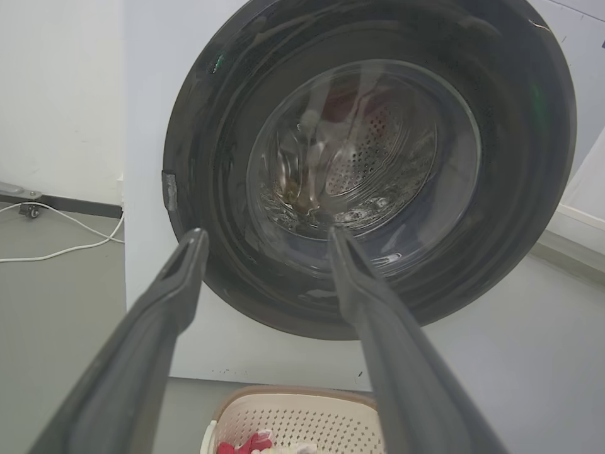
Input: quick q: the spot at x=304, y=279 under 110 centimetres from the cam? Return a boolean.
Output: true
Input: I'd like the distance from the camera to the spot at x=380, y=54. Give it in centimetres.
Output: Maybe 33.7 centimetres.
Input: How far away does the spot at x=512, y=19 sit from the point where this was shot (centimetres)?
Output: I'd say 30.2 centimetres.
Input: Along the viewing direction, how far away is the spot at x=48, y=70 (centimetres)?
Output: Estimated at 78.5 centimetres.
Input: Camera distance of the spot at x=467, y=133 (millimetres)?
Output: Estimated at 396 millimetres.
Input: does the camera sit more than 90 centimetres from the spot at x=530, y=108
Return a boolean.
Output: false
